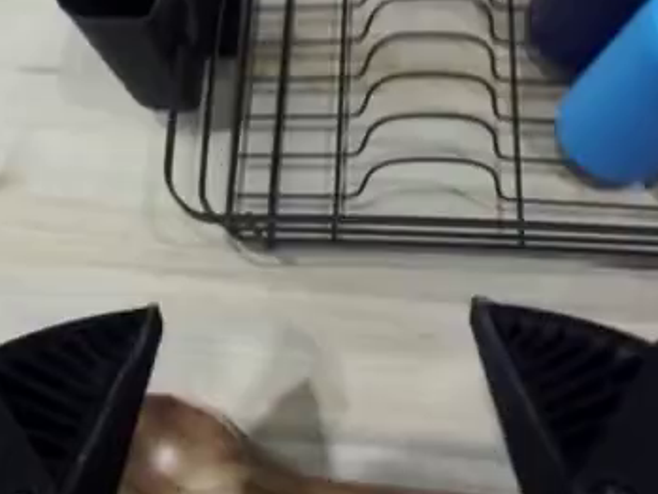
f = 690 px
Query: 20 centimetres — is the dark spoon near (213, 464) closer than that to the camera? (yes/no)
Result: No.
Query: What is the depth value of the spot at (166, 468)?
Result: The spot at (166, 468) sits about 36.6 centimetres away.
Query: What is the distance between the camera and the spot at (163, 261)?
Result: Depth: 42.2 centimetres.
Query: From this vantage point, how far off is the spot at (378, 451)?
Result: 38.7 centimetres, roughly.
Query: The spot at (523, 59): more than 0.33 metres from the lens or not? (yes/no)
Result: Yes.
